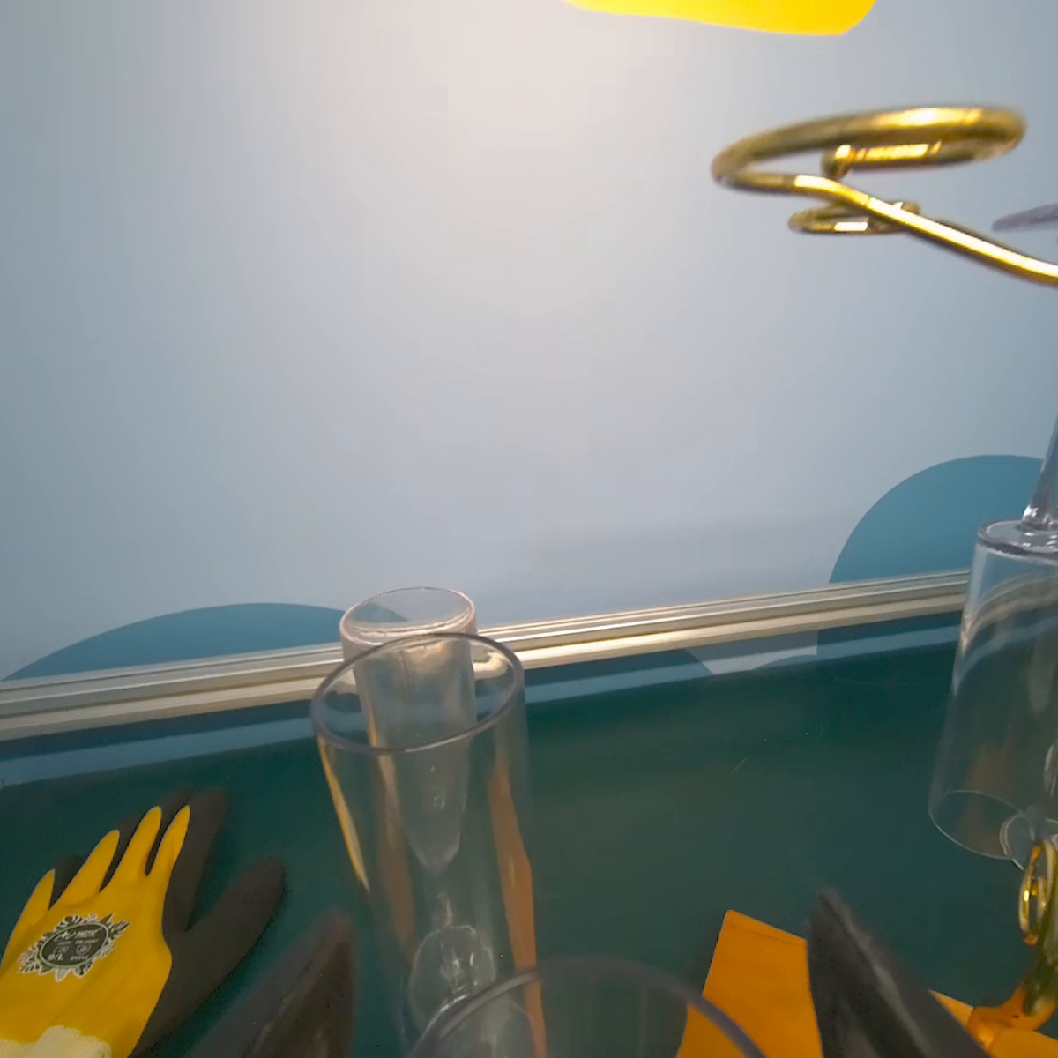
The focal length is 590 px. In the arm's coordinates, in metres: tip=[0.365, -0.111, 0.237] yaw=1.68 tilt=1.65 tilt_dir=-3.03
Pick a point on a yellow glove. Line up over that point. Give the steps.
Yellow glove: at (109, 967)
Going straight down, the gripper lands: below the image
Offset right in the image ≈ -0.230 m
Offset up in the image ≈ 0.145 m
Image right, in the arm's axes = (cos(yaw), sin(yaw)) = (cos(1.68), sin(1.68)) = (-0.109, 0.994)
Image up, in the arm's axes = (-sin(yaw), cos(yaw)) = (-0.994, -0.109)
Move = offset right × image right + offset up × image up = -0.230 × (-0.109, 0.994) + 0.145 × (-0.994, -0.109) = (-0.119, -0.244) m
New position = tip + move = (0.365, -0.111) + (-0.119, -0.244) = (0.246, -0.355) m
Distance to move = √((-0.119)² + (-0.244)²) = 0.271 m
Already lined up (within 0.02 m)? 0.271 ≥ 0.02, so no
